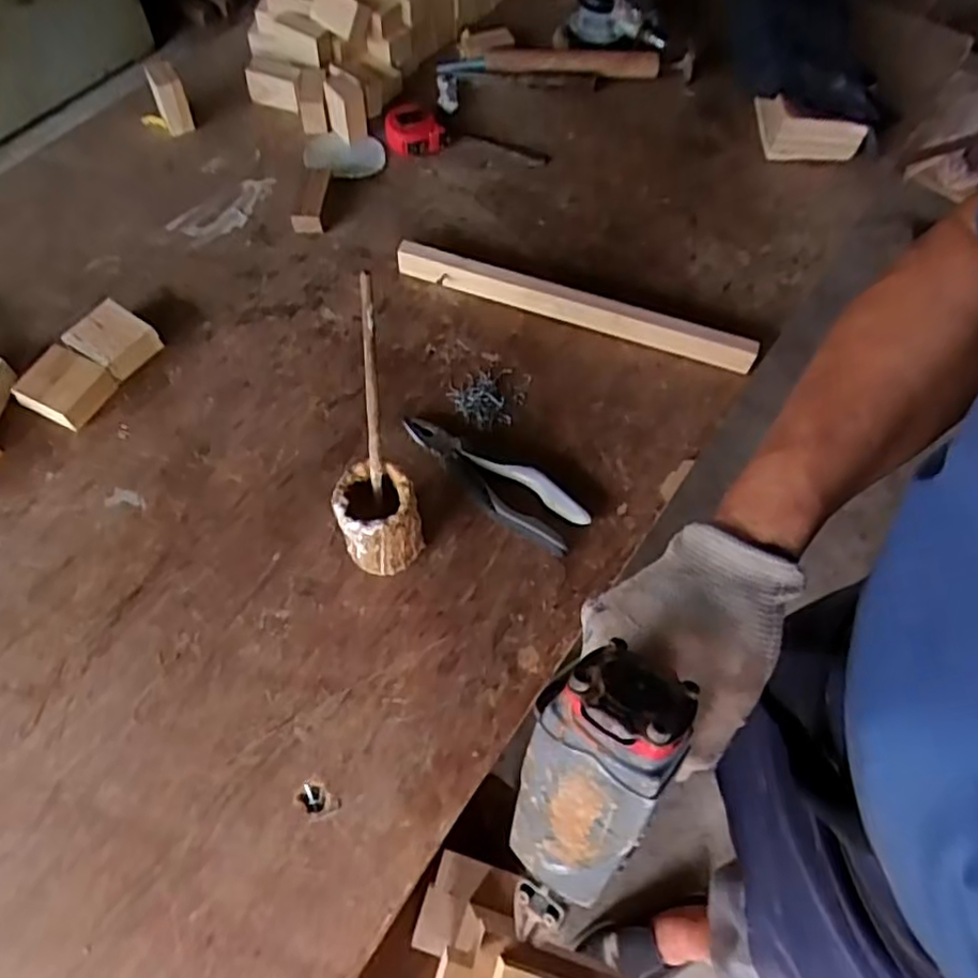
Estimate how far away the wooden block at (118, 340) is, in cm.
69.1
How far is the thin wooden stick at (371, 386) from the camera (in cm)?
53.3
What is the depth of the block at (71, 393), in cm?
66.1
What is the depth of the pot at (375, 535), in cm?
58.5
